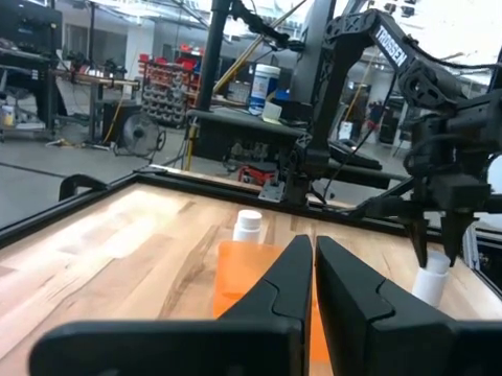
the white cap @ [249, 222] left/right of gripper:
Left.
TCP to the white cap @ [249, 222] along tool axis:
13.9 inches.
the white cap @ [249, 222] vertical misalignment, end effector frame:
Down: 6.2 inches.
